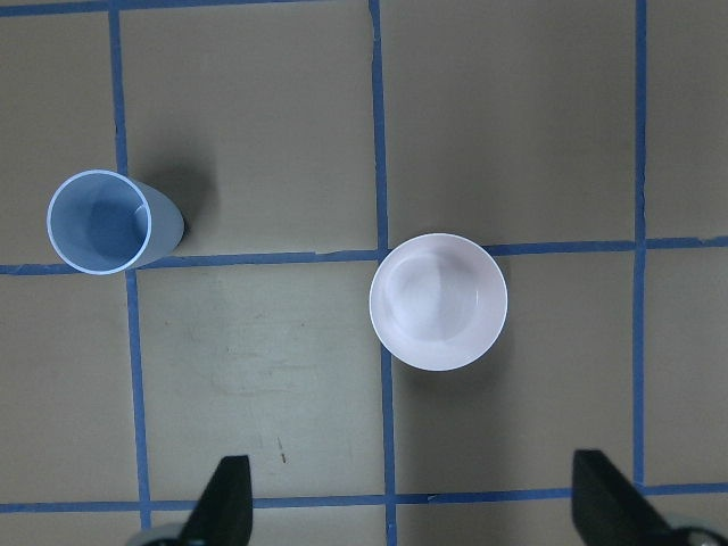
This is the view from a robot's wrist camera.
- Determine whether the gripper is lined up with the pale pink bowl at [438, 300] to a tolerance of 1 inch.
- No
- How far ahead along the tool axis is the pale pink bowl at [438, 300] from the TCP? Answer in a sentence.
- Projected onto the approach axis, the distance from the fingertips to the pale pink bowl at [438, 300] comes to 34 centimetres.
